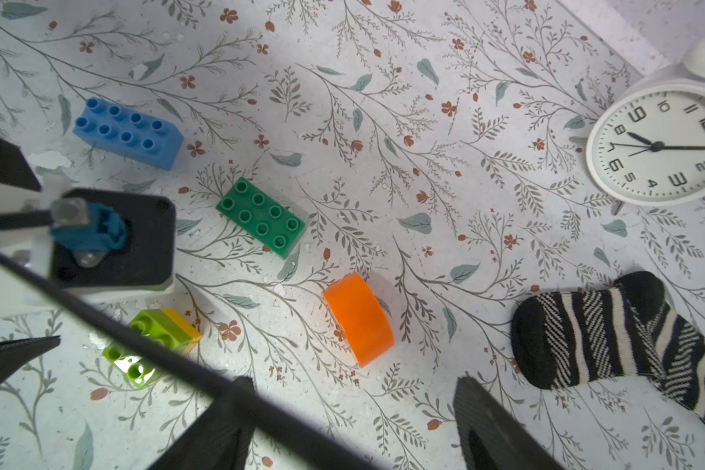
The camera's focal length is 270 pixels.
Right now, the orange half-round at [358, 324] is ten centimetres from the gripper tips.
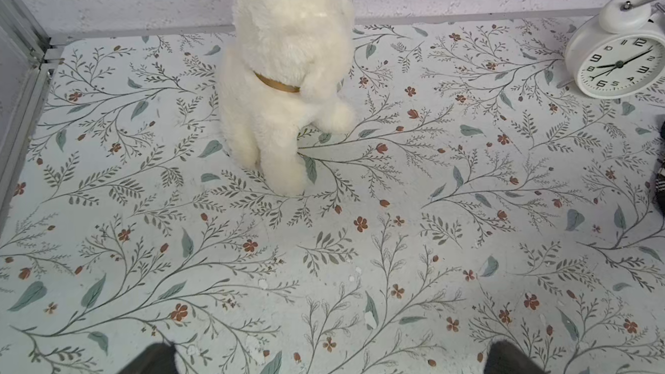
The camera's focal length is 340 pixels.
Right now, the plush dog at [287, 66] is twenty-three centimetres from the gripper tips.
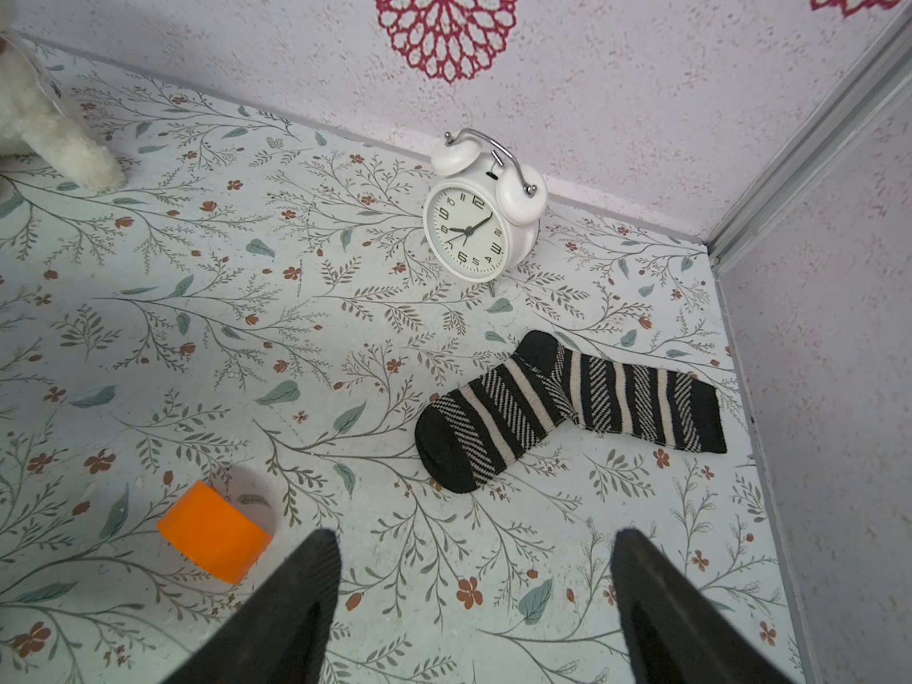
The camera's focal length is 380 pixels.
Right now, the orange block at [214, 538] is twenty-two centimetres from the gripper tips.
